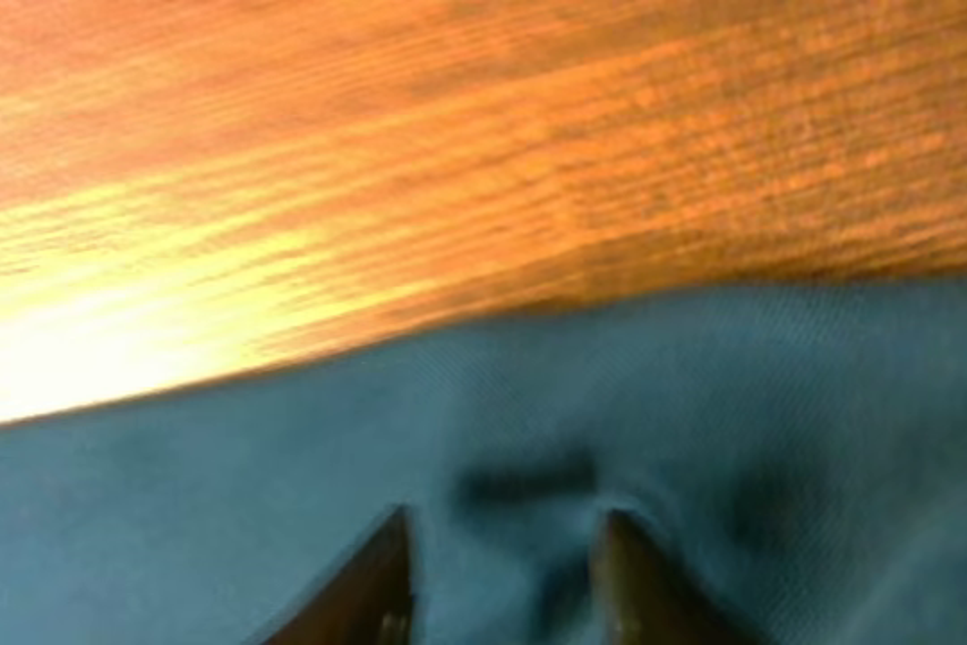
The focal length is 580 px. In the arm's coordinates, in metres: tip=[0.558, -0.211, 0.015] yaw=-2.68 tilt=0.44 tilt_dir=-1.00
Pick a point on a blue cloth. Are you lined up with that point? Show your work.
Blue cloth: at (838, 432)
Where the gripper would land: (524, 504)
Offset right in the picture ≈ 0.058 m
Offset up in the picture ≈ 0.015 m
Picture right, in the arm's axes = (cos(yaw), sin(yaw)) = (cos(-2.68), sin(-2.68)) = (-0.895, -0.445)
Picture up, in the arm's axes = (-sin(yaw), cos(yaw)) = (0.445, -0.895)
Move = offset right × picture right + offset up × picture up = 0.058 × (-0.895, -0.445) + 0.015 × (0.445, -0.895) = (-0.045, -0.039) m
New position = tip + move = (0.558, -0.211) + (-0.045, -0.039) = (0.513, -0.250) m
Length of the move = √((-0.045)² + (-0.039)²) = 0.060 m
Lined up (within 0.02 m)? 0.060 ≥ 0.02, so no
